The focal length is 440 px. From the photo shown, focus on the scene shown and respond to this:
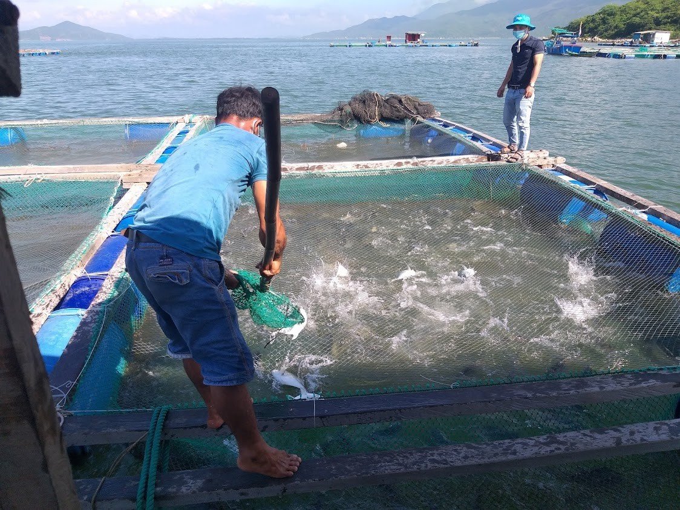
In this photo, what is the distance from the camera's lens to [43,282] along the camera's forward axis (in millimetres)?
4965

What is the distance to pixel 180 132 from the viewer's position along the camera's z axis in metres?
8.55

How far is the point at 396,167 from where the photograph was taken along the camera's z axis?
5867 millimetres

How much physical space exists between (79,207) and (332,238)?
13.2ft

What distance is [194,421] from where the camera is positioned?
214 centimetres

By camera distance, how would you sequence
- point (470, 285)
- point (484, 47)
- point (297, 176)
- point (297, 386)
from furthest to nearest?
point (484, 47)
point (297, 176)
point (470, 285)
point (297, 386)

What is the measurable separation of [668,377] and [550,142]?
10705 mm

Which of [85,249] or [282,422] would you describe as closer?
[282,422]

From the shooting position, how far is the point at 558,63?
36406mm

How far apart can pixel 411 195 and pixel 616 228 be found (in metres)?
2.51

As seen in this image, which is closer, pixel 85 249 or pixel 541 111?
pixel 85 249

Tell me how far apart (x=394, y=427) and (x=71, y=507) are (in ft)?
7.72

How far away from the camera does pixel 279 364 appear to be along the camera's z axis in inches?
146

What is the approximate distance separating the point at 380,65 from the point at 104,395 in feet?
124

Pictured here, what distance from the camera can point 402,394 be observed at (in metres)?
2.29

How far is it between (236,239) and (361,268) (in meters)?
1.65

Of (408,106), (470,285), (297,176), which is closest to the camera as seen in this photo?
(470,285)

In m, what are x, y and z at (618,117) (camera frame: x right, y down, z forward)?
(9.24, -4.56, 14.45)

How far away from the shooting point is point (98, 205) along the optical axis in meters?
6.54

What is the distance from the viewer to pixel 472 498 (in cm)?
262

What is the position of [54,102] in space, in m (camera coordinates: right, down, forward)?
(-11.53, -6.15, 17.56)

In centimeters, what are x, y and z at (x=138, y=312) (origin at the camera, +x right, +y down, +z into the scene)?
(-183, 52, 396)

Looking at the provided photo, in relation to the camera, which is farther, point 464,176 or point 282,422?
point 464,176
